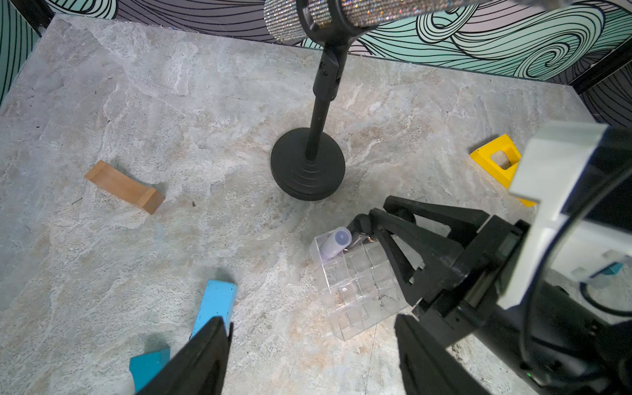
[request] How far to go forward till I'm level with the block at (104, 176) in inches? Reply in plain English.
[reply] 7.1 in along the approach axis.
[request] Which way to the block at (104, 176) from the tool tip, left or right? Reply in plain English.
[reply] I'm going with left.
[request] How far does the camera sit from the microphone stand at (306, 157) in inches? Reply in plain English.
[reply] 12.4 in from the camera.
[request] Where is the microphone stand at (306, 157) left-right relative to the gripper fingers, and how far in inches? Reply in plain English.
[reply] Approximately 0.3 in to the left.
